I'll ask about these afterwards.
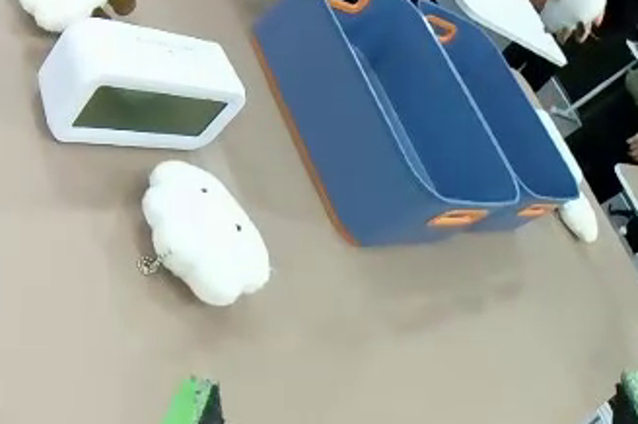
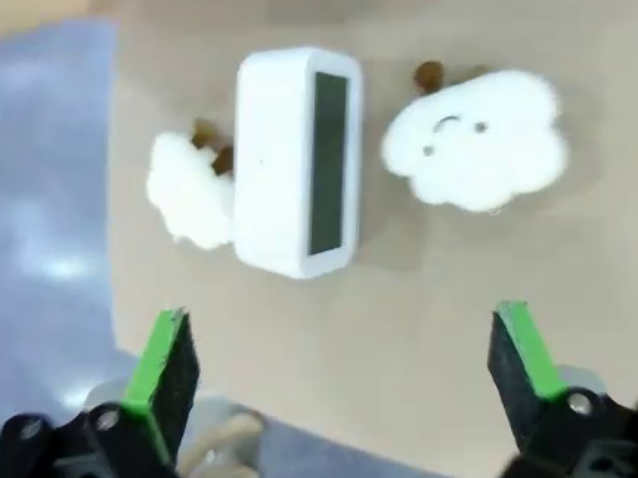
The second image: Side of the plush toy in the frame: right.
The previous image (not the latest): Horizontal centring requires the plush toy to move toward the right.
